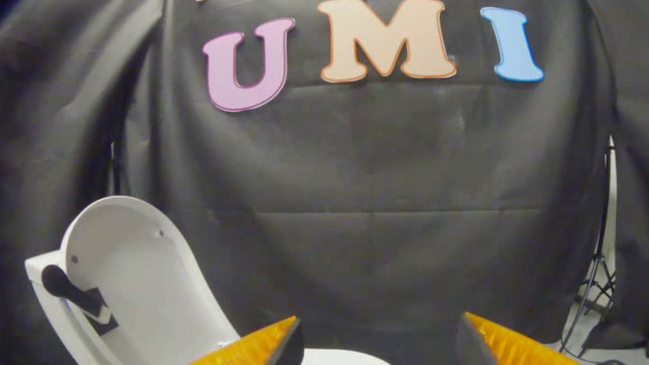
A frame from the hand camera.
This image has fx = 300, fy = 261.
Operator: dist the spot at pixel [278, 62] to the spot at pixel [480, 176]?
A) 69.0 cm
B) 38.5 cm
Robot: A)
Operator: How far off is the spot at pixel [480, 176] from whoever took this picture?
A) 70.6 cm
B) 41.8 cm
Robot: A)
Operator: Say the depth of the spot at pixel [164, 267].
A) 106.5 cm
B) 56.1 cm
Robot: B)
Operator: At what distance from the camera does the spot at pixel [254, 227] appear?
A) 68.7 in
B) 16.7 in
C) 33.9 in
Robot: C)
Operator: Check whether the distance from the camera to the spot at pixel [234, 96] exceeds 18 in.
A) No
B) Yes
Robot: B)
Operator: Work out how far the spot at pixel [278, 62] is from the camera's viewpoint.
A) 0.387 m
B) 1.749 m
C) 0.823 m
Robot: C)
